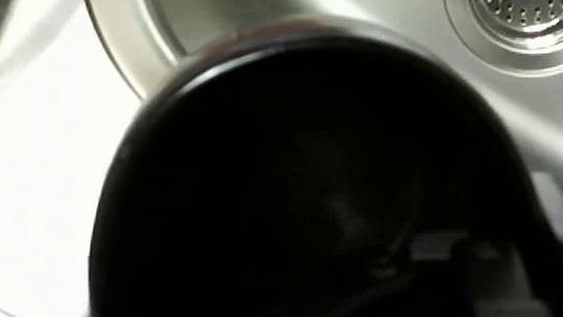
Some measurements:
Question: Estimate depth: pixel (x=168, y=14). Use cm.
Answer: 35.9 centimeters

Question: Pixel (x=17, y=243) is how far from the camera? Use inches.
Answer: 17.9 inches

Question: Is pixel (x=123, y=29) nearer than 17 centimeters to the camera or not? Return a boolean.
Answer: false

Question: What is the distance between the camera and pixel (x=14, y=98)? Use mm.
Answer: 426 millimeters

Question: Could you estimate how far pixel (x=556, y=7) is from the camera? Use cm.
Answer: 45.8 centimeters

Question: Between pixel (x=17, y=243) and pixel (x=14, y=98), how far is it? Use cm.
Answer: 8.8 centimeters

